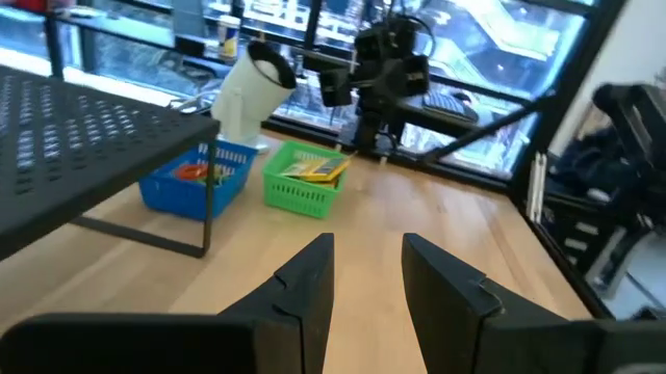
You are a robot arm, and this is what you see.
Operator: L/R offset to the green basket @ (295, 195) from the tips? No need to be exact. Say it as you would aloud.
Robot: seven centimetres to the left
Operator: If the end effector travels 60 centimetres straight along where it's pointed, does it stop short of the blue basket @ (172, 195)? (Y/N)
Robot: N
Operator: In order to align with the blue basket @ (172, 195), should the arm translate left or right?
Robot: left
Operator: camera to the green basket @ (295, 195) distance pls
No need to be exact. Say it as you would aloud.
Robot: forty-seven centimetres
